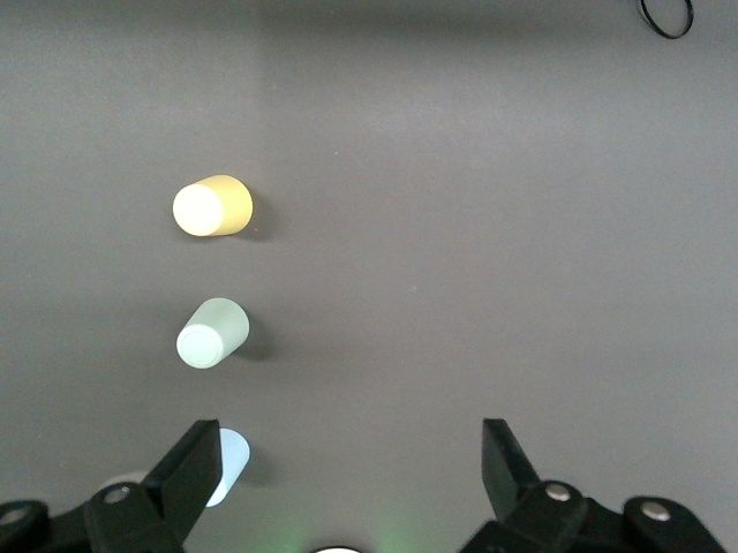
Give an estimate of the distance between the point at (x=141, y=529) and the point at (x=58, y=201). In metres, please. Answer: 0.612 metres
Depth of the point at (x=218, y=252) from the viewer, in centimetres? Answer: 58.9 centimetres
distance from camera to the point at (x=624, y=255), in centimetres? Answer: 60.1 centimetres
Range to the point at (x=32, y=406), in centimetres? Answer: 63.3 centimetres
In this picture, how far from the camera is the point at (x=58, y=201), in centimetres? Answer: 56.8 centimetres
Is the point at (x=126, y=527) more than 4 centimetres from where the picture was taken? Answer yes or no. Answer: yes
